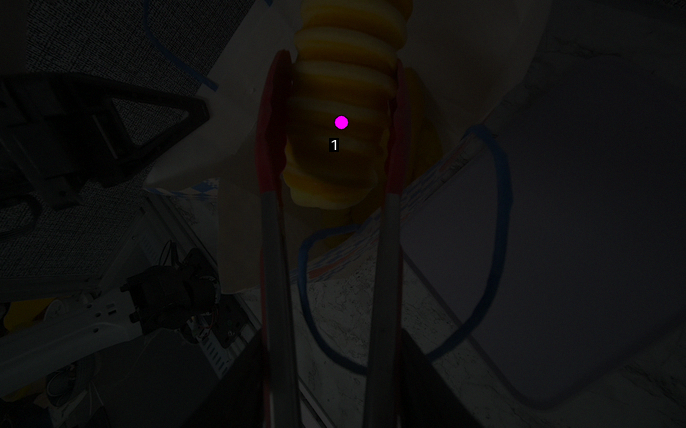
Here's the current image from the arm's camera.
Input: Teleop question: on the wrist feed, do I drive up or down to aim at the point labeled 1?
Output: up
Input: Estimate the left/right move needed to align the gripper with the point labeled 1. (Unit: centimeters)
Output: 0.6 centimetres to the right
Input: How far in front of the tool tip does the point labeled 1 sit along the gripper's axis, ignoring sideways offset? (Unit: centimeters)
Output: 5.7 centimetres
